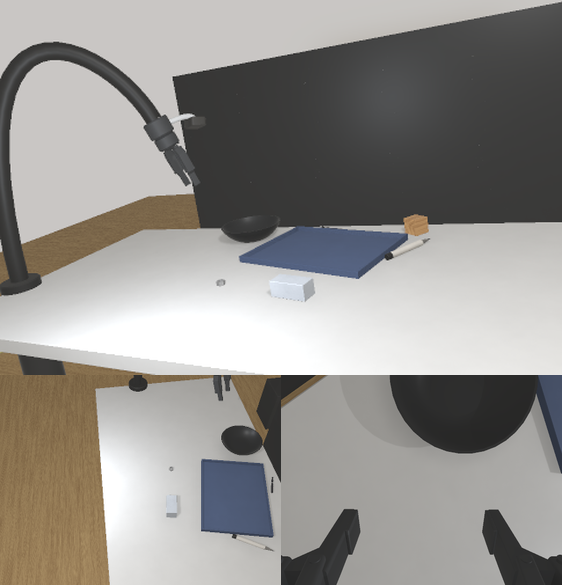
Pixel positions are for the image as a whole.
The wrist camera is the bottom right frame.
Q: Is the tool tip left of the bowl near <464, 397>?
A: yes
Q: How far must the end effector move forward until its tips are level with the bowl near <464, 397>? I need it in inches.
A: about 7.7 inches
